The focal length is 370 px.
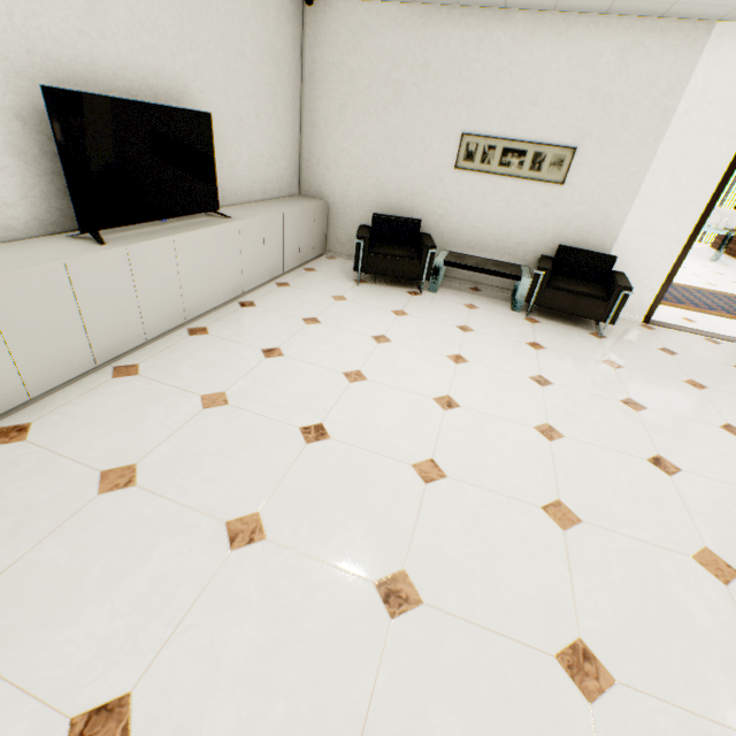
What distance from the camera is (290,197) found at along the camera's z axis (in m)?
5.30

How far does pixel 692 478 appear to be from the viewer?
242 cm

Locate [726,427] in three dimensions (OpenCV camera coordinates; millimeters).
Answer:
(2924, 483, 3004)

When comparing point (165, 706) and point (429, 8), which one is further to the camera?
point (429, 8)

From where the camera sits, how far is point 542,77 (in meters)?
4.13

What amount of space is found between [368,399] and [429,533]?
3.64ft

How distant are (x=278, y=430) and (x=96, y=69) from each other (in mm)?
2812

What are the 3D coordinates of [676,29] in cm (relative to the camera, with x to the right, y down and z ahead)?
(307, -336, 365)

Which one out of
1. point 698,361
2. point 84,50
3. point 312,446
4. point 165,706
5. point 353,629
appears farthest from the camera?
point 698,361

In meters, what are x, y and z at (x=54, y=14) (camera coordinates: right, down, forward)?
(-1.93, -2.17, 2.26)

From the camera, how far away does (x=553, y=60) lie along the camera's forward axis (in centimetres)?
404

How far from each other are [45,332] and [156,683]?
202 centimetres

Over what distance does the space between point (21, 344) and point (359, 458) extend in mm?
2051

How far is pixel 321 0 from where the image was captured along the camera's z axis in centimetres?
443

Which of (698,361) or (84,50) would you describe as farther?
(698,361)

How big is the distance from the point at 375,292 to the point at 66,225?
10.0 ft

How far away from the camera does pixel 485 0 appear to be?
3.83 m

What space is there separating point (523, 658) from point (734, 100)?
18.0 ft

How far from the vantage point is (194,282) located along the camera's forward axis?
328 centimetres

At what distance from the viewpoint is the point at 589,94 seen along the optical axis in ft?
13.4

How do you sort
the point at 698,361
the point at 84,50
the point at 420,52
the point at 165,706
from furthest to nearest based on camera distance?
1. the point at 420,52
2. the point at 698,361
3. the point at 84,50
4. the point at 165,706

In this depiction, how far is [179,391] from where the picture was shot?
8.35 feet

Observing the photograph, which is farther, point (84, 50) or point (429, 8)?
point (429, 8)
